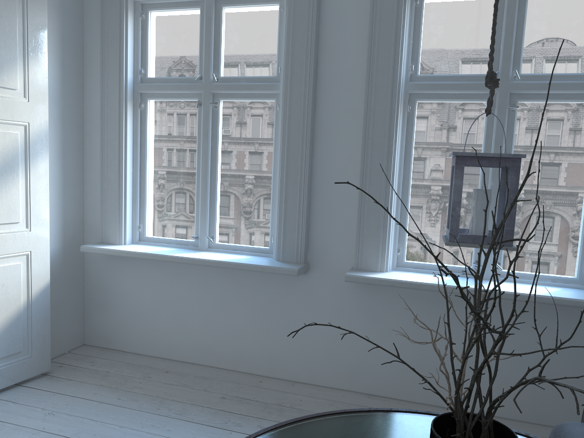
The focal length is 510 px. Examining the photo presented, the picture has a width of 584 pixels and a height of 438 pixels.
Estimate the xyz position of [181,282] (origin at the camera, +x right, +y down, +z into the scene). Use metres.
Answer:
(-0.72, 0.35, 3.30)

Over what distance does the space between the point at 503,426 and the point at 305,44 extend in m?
2.30

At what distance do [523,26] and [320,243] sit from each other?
1.57m

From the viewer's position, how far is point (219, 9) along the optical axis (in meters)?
3.10

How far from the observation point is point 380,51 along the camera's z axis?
2.72m

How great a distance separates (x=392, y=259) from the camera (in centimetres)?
289

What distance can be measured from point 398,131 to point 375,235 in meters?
0.59

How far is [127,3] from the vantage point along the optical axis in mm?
3176

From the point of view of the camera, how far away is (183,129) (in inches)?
129

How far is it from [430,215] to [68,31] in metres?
2.52

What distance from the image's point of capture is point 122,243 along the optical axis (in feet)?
11.0

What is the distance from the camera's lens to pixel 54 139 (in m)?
3.17

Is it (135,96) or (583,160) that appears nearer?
(583,160)

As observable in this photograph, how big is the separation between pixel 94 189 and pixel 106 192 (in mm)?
157

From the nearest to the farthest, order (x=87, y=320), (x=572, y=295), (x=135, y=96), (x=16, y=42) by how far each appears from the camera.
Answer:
(x=572, y=295) < (x=16, y=42) < (x=135, y=96) < (x=87, y=320)

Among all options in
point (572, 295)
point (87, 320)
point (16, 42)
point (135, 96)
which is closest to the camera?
point (572, 295)

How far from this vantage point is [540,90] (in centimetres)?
259

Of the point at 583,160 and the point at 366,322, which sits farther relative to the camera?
the point at 366,322

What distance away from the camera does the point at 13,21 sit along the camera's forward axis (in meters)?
2.66

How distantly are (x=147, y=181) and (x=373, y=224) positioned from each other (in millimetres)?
1555

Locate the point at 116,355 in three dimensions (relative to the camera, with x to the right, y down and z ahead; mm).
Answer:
(-1185, 856, 3417)

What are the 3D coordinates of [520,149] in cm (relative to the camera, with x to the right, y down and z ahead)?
(122, -42, 269)
